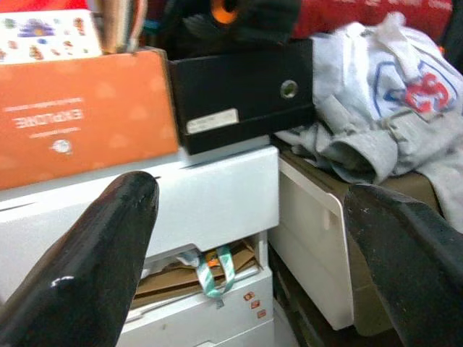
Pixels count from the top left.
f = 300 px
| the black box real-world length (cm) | 19.0 |
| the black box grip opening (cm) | 11.1 |
